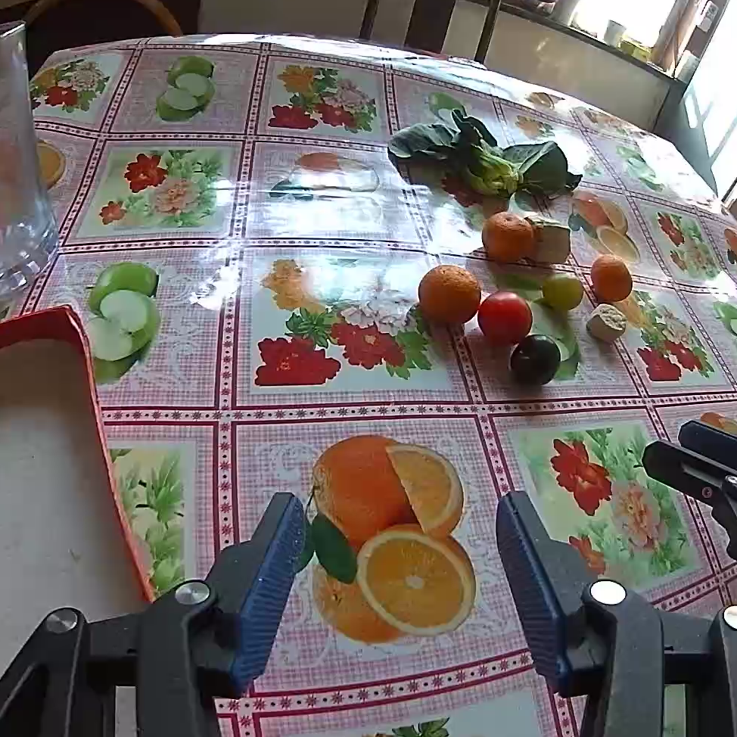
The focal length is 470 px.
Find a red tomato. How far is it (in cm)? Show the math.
Position in the image: (505, 317)
Edge pixels: (477, 319), (532, 319)
Size in the image = 532 − 477 = 55 px
Real size ≈ 3.1 cm
Depth = focal length × real size / size in the image = 470 × 3.1 / 55 = 26.5 cm
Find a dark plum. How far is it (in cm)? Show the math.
Position in the image: (534, 359)
Edge pixels: (535, 334), (535, 387)
Size in the image = 387 − 334 = 53 px
Real size ≈ 2.8 cm
Depth = focal length × real size / size in the image = 470 × 2.8 / 53 = 24.8 cm
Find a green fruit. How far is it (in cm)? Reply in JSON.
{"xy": [563, 290], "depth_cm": 28.5}
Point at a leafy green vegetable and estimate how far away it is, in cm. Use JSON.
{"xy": [486, 158], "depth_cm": 34.1}
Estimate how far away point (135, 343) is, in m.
0.207
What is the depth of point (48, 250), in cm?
21.9
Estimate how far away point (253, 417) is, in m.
0.201
